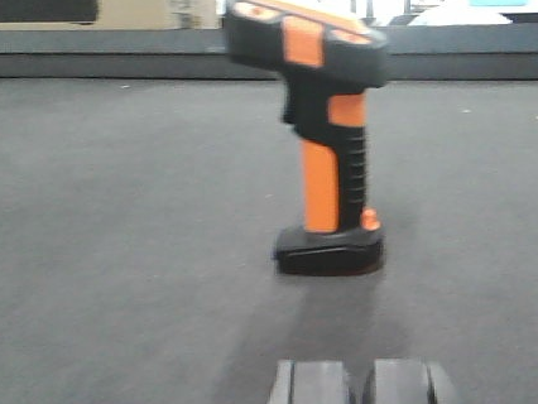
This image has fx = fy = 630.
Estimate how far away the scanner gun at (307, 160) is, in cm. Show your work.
Actual size: about 17.7 cm
Endpoints: (302, 1), (312, 274)
Size in the image = sqrt((312 - 302)^2 + (274 - 1)^2) = 273 px
Distance from the camera = focal length * actual size / size in the image = 630 * 17.7 / 273 = 40.8 cm
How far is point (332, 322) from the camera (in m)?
0.382
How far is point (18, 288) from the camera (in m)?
0.431
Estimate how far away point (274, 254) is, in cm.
43.4
